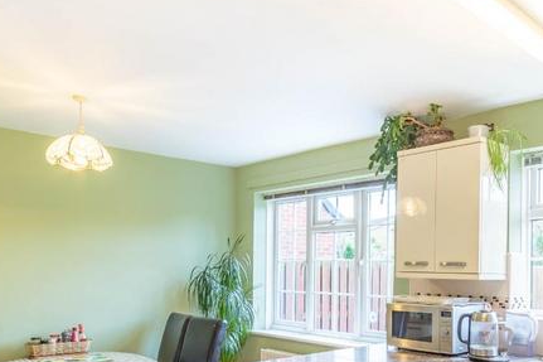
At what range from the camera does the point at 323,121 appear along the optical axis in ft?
12.0

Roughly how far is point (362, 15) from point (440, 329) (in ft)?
5.13

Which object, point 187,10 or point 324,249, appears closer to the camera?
point 187,10

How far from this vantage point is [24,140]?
4303 millimetres

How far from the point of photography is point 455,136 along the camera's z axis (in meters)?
3.34

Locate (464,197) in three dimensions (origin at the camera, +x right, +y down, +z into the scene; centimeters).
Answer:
(109, 9, 285)

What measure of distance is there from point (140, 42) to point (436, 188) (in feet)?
5.53

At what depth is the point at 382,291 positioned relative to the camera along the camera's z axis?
13.0 ft

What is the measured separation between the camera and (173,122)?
3.90m

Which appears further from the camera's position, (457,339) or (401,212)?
(401,212)

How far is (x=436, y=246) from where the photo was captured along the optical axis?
9.73 ft

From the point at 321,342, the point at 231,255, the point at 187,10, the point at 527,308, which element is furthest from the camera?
the point at 231,255

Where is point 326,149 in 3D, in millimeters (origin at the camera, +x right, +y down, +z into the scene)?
(478, -224, 4342)

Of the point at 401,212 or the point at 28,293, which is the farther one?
the point at 28,293

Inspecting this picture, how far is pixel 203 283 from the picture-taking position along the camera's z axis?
4806 mm

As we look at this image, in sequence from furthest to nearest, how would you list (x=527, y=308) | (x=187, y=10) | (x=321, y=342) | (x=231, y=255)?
(x=231, y=255)
(x=321, y=342)
(x=527, y=308)
(x=187, y=10)

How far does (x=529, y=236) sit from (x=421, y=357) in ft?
3.43

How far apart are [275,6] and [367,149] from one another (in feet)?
6.42

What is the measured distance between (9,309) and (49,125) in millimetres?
1329

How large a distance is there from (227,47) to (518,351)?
2.16 m

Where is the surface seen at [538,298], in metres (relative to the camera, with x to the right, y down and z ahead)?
(1.57, 0.68, 2.82)

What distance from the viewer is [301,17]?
2.28 meters

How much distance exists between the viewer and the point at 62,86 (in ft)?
10.8
